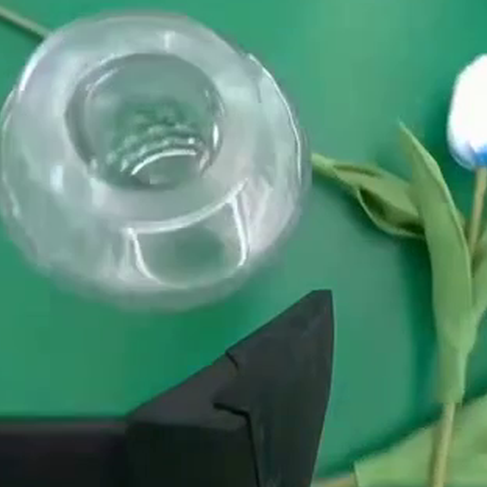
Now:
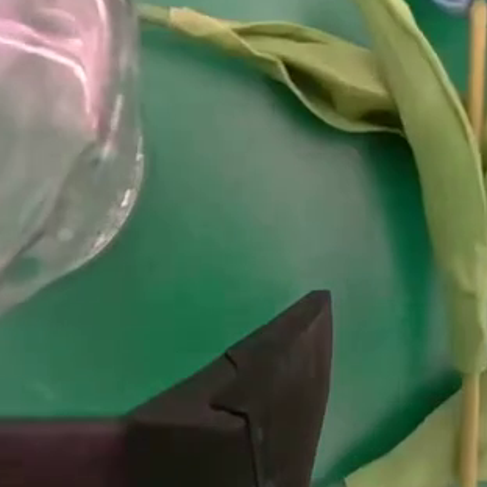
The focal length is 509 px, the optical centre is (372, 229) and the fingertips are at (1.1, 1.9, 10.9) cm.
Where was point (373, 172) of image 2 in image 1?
[404, 266]
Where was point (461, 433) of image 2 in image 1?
[436, 447]
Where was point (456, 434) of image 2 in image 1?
[433, 448]
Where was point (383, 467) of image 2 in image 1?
[382, 458]
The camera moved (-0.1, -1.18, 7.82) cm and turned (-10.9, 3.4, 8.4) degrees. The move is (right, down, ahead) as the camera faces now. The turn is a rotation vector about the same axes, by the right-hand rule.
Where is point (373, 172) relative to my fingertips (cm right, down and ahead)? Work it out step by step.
Same point in image 1: (404, 266)
Lens distortion: small
Corrected for the turn = (404, 266) rotated by (10.9, -3.4, -8.4) degrees = (372, 166)
Parallax in y = 166 - 172 = -6 px, too small to triangulate
Estimated depth ≈ 14.8 cm
Right of the camera = (x - centre x) · depth / focal length = (373 - 372) · 14.8 / 509 = 0.0 cm
Down from the camera = (y - centre y) · depth / focal length = (172 - 229) · 14.8 / 509 = -1.7 cm
Offset = (right, down, depth) - fingertips = (0.0, -1.7, 14.8) - (1.1, 1.9, 10.9) = (-1.1, -3.6, 3.9) cm
Would the fingertips close on that exact spot? no
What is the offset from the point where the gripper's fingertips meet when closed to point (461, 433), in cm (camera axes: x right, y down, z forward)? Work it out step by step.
Same point in image 1: (436, 447)
Lens distortion: small
Corrected for the turn = (436, 447) rotated by (10.9, -3.4, -8.4) degrees = (425, 331)
Parallax in y = 331 - 433 = -102 px
Pixels from centre = 331 - 229 = 102 px
Depth = (focal length · move down - pixels from centre · move ahead) / parallax = (509 · (-1.18) - 102 · 7.82) / (-102) = (-600.62 - 797.64) / (-102) = -1398.26 / (-102) = 13.7 cm
Right of the camera = (x - centre x) · depth / focal length = (461 - 372) · 13.7 / 509 = 2.4 cm
Down from the camera = (y - centre y) · depth / focal length = (433 - 229) · 13.7 / 509 = 5.5 cm
Offset = (right, down, depth) - fingertips = (2.4, 5.5, 13.7) - (1.1, 1.9, 10.9) = (1.3, 3.6, 2.8) cm
Would the fingertips close on that exact spot? no
